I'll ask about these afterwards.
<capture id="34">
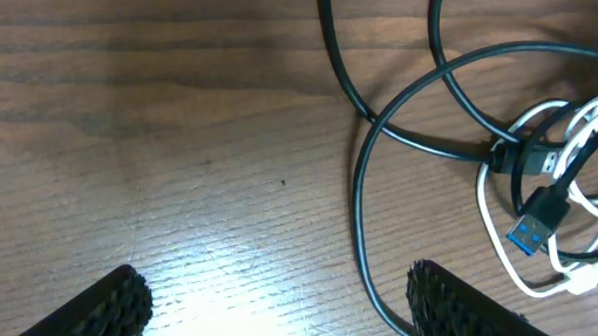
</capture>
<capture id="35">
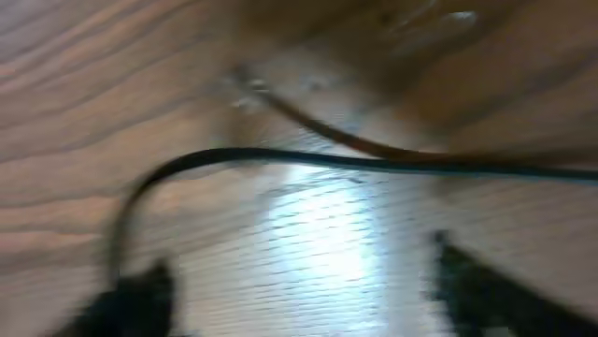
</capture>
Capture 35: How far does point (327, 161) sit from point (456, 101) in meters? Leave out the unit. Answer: 0.049
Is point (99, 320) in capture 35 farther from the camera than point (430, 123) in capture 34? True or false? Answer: false
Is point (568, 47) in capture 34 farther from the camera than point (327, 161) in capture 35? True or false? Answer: true
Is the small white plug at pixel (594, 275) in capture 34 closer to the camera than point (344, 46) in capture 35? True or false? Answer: false
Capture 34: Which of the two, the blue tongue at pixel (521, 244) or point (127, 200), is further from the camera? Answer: blue tongue at pixel (521, 244)
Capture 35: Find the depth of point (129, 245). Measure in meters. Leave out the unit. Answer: 0.156
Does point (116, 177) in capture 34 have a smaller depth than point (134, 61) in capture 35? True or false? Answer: false
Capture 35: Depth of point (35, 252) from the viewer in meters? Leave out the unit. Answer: 0.173
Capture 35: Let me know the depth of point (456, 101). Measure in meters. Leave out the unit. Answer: 0.099
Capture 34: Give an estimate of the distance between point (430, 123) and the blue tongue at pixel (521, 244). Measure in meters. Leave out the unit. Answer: 0.069
